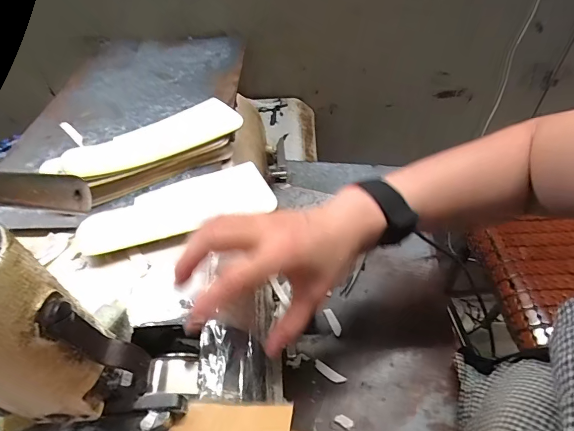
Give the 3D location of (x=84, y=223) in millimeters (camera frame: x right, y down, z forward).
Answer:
(-188, 7, 346)

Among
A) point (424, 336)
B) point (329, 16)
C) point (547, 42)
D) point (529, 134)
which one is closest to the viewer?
point (529, 134)

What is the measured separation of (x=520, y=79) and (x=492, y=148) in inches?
17.87

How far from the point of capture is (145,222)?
1.119 feet

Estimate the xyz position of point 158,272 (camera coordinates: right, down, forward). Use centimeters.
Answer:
(-10.8, 4.8, 31.4)

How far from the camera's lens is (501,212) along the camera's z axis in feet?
1.103

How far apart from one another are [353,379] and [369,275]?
125mm

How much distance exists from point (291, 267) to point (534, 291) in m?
0.564

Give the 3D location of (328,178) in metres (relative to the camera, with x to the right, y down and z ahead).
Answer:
(0.063, -0.057, 0.567)

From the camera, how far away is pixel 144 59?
58.1cm

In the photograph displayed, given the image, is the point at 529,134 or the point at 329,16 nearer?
the point at 529,134

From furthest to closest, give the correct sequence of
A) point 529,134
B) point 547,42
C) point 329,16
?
point 547,42
point 329,16
point 529,134

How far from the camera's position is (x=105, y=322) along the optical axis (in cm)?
24.4

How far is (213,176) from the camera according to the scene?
0.371m

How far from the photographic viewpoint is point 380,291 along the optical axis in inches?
17.60

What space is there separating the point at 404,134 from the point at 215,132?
0.566 m

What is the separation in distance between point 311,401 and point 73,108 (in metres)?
0.451

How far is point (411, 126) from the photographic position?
0.802 m

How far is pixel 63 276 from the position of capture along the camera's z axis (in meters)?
0.319

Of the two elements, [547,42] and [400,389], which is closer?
[400,389]

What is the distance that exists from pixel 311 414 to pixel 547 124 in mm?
345

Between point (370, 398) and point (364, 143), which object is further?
point (364, 143)

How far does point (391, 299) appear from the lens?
441 mm
